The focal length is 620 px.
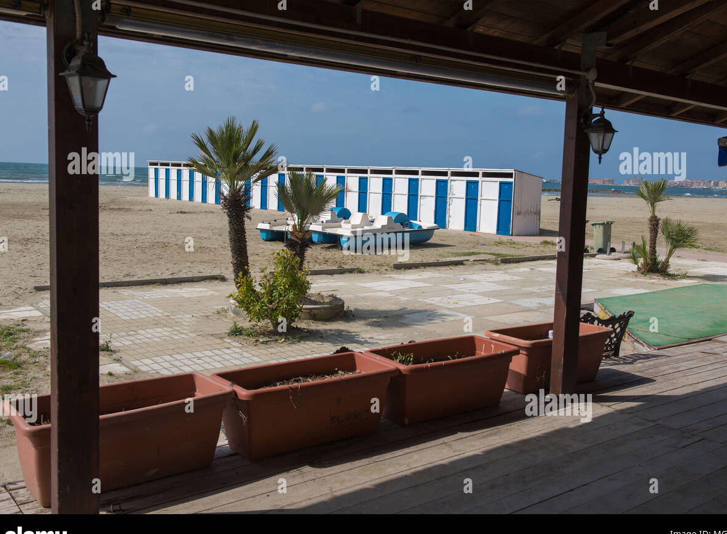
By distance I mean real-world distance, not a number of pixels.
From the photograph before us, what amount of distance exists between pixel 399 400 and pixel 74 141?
287 centimetres

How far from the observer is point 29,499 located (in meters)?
3.53

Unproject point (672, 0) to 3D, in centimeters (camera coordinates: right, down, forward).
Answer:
(230, -198, 459)

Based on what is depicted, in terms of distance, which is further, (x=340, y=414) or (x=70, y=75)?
(x=340, y=414)

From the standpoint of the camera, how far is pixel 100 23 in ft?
10.4

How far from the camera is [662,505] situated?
3.52 metres

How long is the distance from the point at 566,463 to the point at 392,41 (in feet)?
10.2

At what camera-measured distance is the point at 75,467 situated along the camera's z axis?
3165 mm

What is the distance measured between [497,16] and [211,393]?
353 cm

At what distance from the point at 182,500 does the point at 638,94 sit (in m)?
5.60

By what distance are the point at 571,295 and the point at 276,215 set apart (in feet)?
88.7

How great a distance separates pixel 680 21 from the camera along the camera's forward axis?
514 cm

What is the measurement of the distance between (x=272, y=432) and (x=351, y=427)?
0.61 metres

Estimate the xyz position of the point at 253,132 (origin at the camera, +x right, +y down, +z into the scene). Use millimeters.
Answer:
(-1859, -2279, 10544)

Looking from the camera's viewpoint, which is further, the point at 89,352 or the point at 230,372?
the point at 230,372

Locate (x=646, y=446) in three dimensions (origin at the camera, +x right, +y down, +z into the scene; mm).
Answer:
(2045, 1294, 4410)

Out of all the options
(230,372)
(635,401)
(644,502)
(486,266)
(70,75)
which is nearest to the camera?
(70,75)

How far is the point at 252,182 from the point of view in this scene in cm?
1113

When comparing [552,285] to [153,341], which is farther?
[552,285]

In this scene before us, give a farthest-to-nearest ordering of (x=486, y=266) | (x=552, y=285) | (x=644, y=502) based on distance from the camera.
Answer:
(x=486, y=266)
(x=552, y=285)
(x=644, y=502)

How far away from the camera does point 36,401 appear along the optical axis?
3.73 meters

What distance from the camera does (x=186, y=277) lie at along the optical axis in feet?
45.9

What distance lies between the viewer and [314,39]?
4.25 metres
